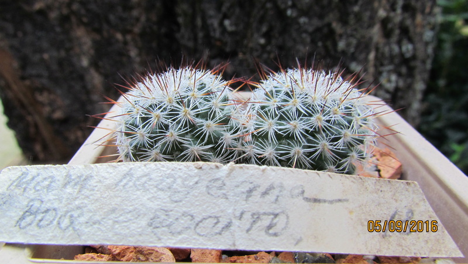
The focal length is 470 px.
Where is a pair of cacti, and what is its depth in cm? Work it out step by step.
Position in the image: (247, 125)
Opposite edges: (114, 118), (376, 127)
Apparent span = √((376 − 114)² + (127 − 118)²) = 262 px
True span ≈ 7.2 cm
Distance = focal length × true span / apparent span = 470 × 7.2 / 262 = 12.9 cm
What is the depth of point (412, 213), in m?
0.113
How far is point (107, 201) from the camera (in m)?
0.106
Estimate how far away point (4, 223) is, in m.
0.108
